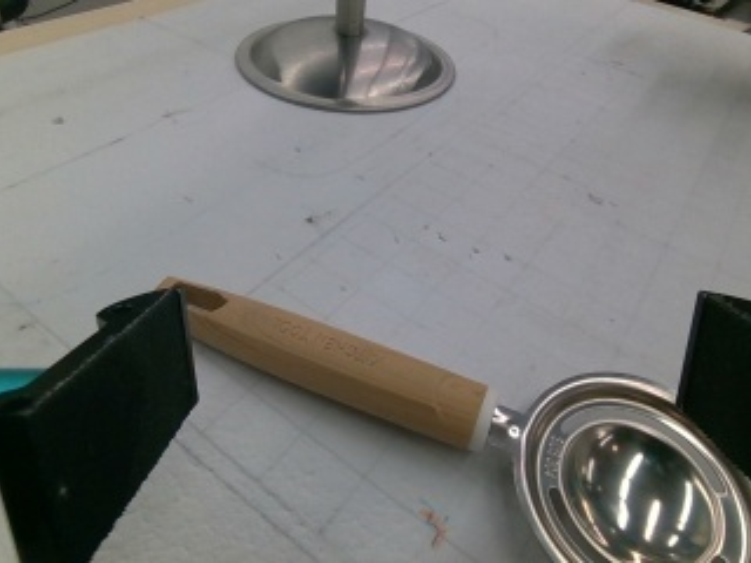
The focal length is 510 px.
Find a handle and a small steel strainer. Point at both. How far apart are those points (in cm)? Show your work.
Handle: pixel (341, 367), depth ~ 15.7 cm
Small steel strainer: pixel (634, 496), depth ~ 14.5 cm
Gap in the image plane ~ 9.2 cm
Depth gap = 15.7 - 14.5 = 1.2 cm
Distance = sqrt(gap in the image plane**2 + depth gap**2) = sqrt(9.2**2 + 1.2**2) = 9.3 cm
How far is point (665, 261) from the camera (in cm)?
23.3
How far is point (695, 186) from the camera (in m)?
0.28
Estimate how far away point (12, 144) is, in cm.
24.5
